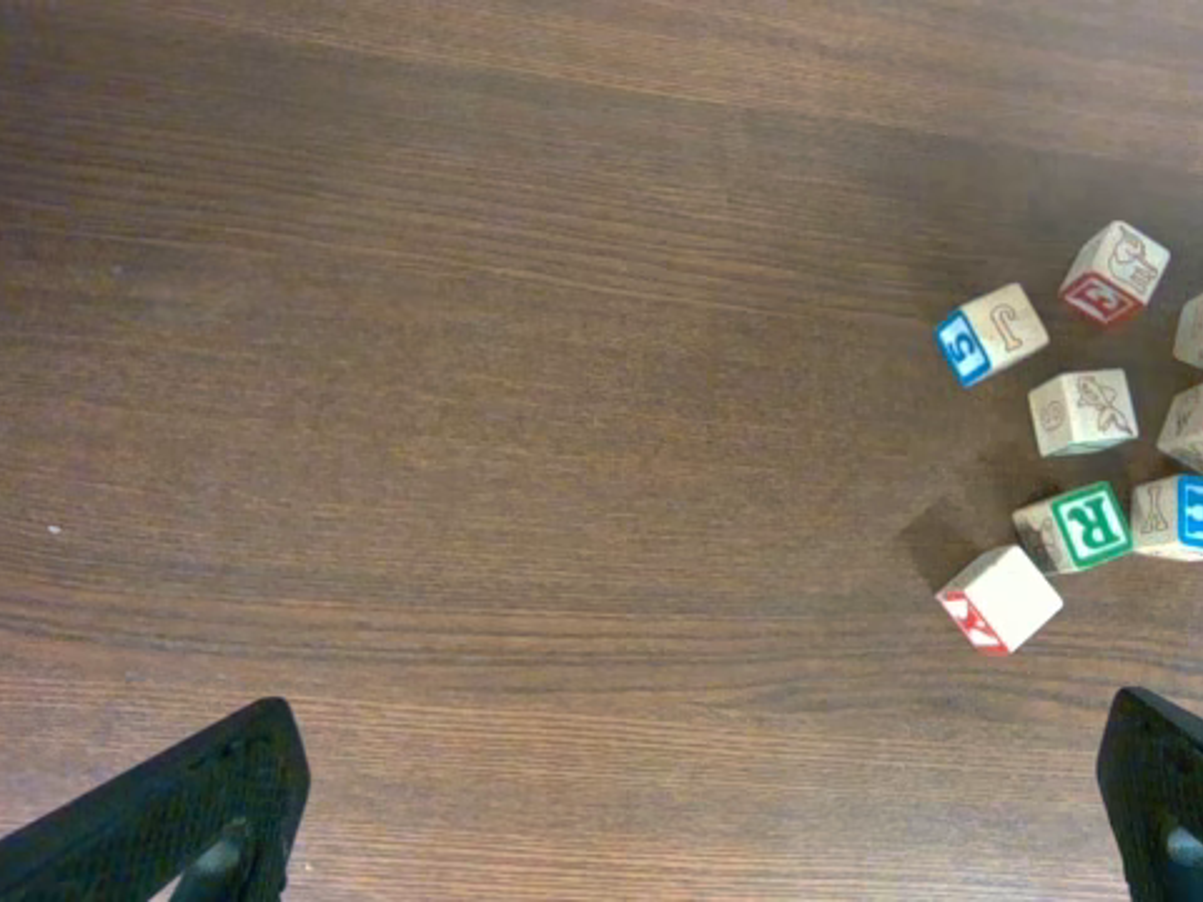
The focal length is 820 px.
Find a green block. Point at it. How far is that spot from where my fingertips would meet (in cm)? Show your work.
Where the fingertips would meet: pixel (701, 740), depth ≈ 9.5 cm
Green block: pixel (1088, 514), depth ≈ 33.1 cm
Forward = object depth − fingertip depth = 33.1 − 9.5 = 23.6 cm
Right of the fingertips ≈ 15.6 cm
Down from the fingertips ≈ -0.8 cm
Straight-line distance = √(forward² + right² + down²) = √(23.6² + 15.6² + (-0.8)²) = 28.3 cm
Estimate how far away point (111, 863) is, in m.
0.065
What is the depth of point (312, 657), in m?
0.308
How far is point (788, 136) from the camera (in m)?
0.389
